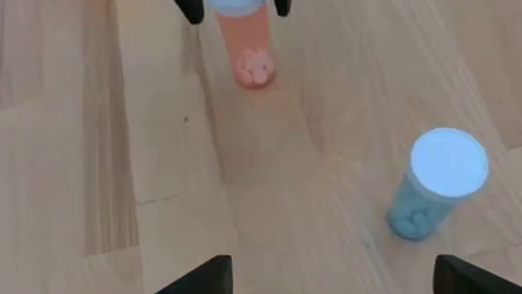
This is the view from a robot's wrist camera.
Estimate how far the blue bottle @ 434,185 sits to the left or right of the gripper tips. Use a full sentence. Relative to the jaws, the side-to-side position of the blue bottle @ 434,185 is 3.6 cm to the right.
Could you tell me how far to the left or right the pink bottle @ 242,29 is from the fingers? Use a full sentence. The left/right displacement of the pink bottle @ 242,29 relative to the tool tip is 3.3 cm to the left.
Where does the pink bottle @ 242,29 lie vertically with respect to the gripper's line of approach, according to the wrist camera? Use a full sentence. Viewed through the wrist-mounted camera, the pink bottle @ 242,29 is displaced vertically from the gripper's boresight by 6.1 cm up.
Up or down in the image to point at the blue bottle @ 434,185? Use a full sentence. To line up on the blue bottle @ 434,185, the camera view shows the gripper should go up.
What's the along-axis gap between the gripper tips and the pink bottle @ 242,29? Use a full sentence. Measured along the approach axis, the fingertips are short of the pink bottle @ 242,29 by 10.6 cm.
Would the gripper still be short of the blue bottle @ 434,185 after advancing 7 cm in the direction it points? no
